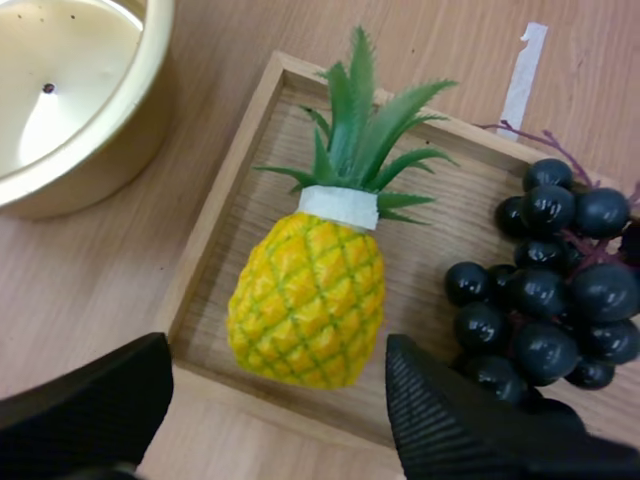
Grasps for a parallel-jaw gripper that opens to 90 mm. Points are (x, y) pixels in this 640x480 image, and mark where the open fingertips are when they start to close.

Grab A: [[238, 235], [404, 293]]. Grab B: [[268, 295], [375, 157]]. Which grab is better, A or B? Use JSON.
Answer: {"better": "A", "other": "too_narrow"}

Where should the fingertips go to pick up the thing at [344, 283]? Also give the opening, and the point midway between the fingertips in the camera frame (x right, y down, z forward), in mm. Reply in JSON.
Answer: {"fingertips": [[245, 182], [403, 265]], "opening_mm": 76, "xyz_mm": [1, -9, 165]}

